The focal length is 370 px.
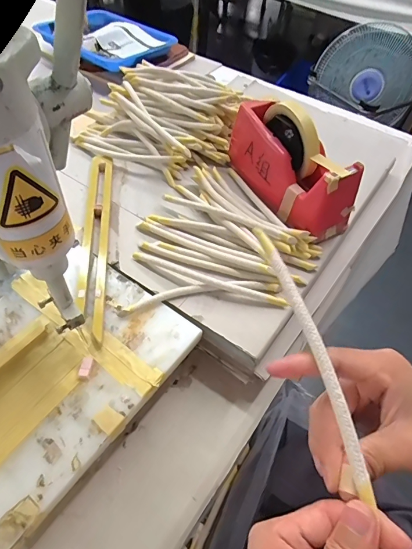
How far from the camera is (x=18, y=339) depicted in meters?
0.376

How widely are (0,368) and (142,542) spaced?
0.209m

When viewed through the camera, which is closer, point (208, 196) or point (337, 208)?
point (337, 208)

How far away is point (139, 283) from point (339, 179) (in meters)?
0.257

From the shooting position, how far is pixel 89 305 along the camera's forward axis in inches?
15.80

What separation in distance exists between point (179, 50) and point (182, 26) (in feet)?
3.363

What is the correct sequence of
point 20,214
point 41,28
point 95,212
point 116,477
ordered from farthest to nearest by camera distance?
point 41,28 > point 95,212 > point 116,477 > point 20,214

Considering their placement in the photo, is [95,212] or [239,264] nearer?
[239,264]

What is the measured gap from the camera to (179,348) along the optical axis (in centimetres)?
38.3

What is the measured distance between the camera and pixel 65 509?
1.125 feet

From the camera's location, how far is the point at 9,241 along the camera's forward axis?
244 mm

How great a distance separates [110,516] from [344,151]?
69.4 cm

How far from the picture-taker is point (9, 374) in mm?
351

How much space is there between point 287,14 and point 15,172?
2773mm

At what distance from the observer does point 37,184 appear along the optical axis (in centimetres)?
22.2

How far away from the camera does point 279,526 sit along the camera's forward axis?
8.80 inches

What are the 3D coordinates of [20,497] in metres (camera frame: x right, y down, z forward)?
(-0.151, 0.181, 0.296)

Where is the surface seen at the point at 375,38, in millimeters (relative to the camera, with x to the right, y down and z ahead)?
(614, -860, 1367)

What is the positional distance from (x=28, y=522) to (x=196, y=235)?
0.330 m

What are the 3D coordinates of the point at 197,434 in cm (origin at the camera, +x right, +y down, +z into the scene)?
(-0.9, 17.0, 39.1)

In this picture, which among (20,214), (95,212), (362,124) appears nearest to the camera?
(20,214)

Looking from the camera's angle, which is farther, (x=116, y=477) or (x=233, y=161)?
(x=233, y=161)

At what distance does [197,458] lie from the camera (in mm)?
376
